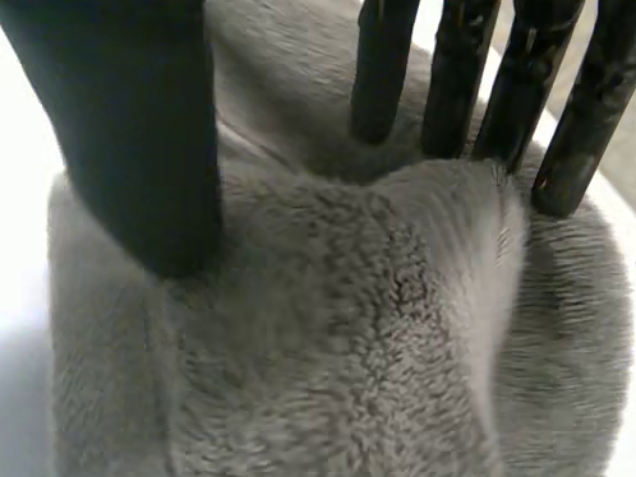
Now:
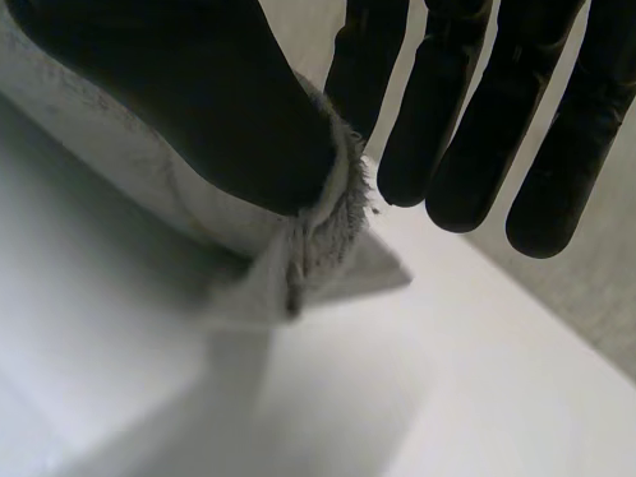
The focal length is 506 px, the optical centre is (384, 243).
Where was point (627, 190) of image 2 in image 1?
out of view
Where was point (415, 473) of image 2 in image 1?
out of view
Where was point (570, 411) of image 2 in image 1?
out of view
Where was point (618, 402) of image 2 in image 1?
out of view
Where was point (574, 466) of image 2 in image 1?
out of view
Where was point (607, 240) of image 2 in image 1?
out of view
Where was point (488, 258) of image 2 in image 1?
out of view
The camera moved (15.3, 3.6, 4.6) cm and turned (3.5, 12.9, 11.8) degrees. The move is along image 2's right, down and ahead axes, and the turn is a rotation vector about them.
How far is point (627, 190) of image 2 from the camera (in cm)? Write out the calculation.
Match in image 1: out of view, so can't triangulate
Depth by eye ≈ 59.5 cm
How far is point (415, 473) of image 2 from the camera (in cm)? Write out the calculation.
Match in image 1: out of view, so can't triangulate
Depth by eye ≈ 27.3 cm
